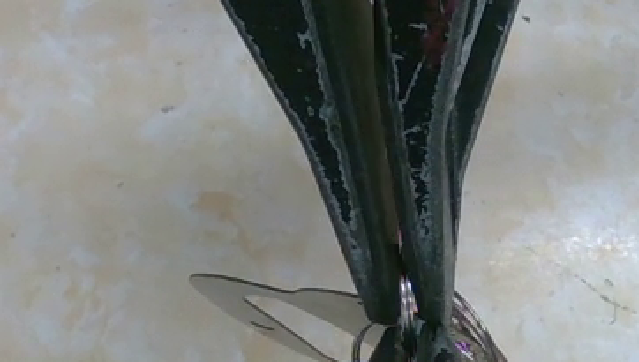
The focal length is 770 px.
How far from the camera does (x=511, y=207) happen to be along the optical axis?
14.06 inches

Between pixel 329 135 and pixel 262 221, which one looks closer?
pixel 329 135

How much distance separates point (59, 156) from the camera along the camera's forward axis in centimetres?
39.3

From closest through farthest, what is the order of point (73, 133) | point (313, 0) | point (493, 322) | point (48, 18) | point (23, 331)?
point (313, 0), point (493, 322), point (23, 331), point (73, 133), point (48, 18)

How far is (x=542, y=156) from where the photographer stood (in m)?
0.36

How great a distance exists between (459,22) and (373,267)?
0.148ft

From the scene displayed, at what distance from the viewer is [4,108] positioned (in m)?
0.41

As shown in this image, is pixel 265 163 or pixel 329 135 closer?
pixel 329 135

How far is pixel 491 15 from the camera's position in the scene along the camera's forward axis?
15.0cm

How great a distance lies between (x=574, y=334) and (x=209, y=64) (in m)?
0.23

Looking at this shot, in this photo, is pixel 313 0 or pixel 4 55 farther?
pixel 4 55

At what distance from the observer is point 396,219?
128 millimetres

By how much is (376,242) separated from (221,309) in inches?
9.33

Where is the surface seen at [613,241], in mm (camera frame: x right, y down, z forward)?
(139, 28, 345)

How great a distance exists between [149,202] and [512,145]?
0.583 feet

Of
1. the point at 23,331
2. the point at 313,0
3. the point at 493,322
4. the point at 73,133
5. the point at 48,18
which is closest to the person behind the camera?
the point at 313,0

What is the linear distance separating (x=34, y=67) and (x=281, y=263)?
16.7 centimetres

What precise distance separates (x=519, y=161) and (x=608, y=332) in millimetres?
92

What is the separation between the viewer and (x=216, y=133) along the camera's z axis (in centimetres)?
38.9

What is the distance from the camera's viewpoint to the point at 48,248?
37.5cm

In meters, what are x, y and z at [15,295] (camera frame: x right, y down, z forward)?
(-0.139, 0.054, 0.367)

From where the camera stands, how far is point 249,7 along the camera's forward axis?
0.364ft

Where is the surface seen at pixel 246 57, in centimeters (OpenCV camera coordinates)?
(-3.6, -6.2, 40.3)
